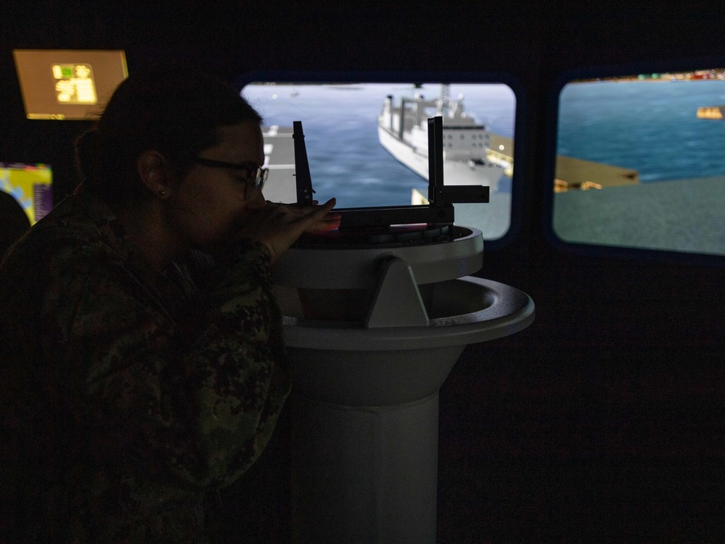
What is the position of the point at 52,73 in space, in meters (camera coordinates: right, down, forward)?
(-1.65, -1.06, 3.28)

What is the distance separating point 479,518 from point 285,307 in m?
1.60

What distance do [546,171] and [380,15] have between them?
1.22m

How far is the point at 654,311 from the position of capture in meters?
3.46

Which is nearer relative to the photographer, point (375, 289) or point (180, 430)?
point (180, 430)

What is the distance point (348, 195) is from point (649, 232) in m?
2.27

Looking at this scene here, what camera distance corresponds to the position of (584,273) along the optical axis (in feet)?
11.6

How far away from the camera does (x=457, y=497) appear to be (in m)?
2.63

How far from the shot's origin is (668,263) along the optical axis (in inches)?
130

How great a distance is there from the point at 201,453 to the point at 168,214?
1.41ft

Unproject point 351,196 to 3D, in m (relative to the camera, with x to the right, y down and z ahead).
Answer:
(-0.06, -0.42, 3.46)

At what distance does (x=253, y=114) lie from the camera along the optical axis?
3.70ft

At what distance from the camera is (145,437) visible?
0.87 meters

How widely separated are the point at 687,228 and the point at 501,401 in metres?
4.63

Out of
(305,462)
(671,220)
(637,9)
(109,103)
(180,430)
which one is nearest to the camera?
(180,430)

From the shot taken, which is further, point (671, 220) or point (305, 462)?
point (671, 220)

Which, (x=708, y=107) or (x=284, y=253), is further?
(x=708, y=107)

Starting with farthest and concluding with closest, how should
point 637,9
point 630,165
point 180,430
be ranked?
point 630,165 > point 637,9 > point 180,430

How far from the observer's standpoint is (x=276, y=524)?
90.5 inches

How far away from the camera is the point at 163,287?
1111mm

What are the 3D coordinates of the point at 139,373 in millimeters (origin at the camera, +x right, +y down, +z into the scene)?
(-316, 144, 873)

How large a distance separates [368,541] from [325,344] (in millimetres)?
570

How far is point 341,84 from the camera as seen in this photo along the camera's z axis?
3304mm
